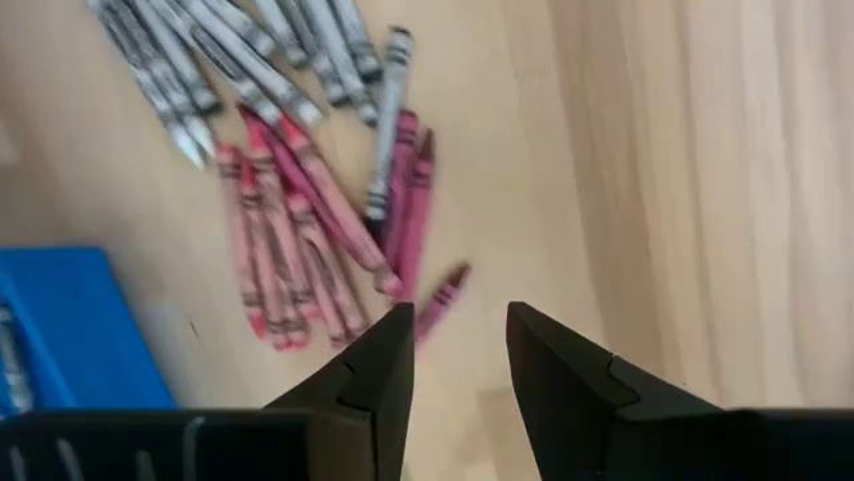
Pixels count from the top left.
In top-left-origin pixel coordinates, is the y of the grey-white crayon at (x=402, y=44) minus the y of the magenta crayon at (x=368, y=255) negative or positive?
Answer:
Negative
Would the pink-maroon crayon at (x=407, y=119) have a bigger row number than the magenta crayon at (x=368, y=255) in an image array where row 0 is the top?
Answer:
No
